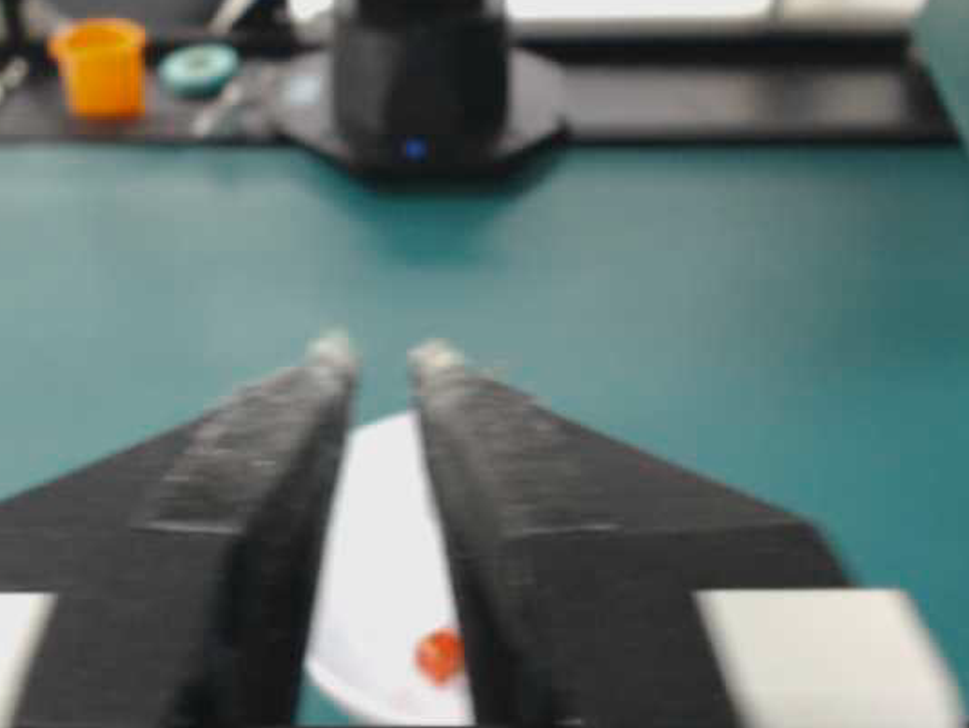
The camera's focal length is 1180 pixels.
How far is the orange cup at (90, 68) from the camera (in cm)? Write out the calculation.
Actual size ≈ 6.0 cm
Opposite edges: (58, 68), (144, 68)
Apparent size = 144 - 58 = 86 px
Distance = focal length × actual size / apparent size = 1180 × 6.0 / 86 = 82.3 cm
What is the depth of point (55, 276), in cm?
70.1
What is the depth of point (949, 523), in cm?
53.5
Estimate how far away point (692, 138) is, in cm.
84.4
